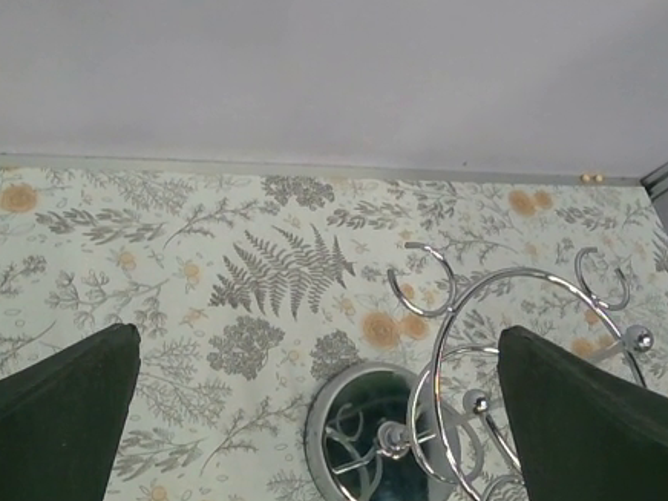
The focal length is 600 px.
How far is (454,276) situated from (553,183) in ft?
0.878

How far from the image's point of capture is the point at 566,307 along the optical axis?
0.707 meters

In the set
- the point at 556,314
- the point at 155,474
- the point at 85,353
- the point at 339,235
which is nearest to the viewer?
the point at 85,353

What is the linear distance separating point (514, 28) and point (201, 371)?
0.411 metres

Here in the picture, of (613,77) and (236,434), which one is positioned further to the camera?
(613,77)

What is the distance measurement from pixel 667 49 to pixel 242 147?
0.455 m

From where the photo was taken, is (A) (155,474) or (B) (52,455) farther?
(A) (155,474)

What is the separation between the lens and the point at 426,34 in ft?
1.709

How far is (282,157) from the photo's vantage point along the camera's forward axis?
0.639m

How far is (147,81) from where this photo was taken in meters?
0.498

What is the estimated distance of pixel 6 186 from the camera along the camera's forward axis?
51.7cm

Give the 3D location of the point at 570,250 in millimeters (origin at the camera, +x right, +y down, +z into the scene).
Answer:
(301, 0, 757)

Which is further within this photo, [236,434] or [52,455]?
[236,434]

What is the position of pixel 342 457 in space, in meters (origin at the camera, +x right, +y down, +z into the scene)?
(0.007, 0.175, 0.499)

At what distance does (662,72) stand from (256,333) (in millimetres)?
528

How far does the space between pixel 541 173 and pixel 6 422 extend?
32.12 inches

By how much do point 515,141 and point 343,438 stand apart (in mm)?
425

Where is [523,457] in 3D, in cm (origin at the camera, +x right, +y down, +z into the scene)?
(4.2, 4.6, 13.0)

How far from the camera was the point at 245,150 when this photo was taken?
61.7cm

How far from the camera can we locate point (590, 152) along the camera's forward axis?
801 millimetres

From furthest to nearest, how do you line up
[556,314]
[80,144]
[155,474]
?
[556,314] → [80,144] → [155,474]

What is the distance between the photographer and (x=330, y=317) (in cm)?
57.8

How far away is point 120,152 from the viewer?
0.568 m
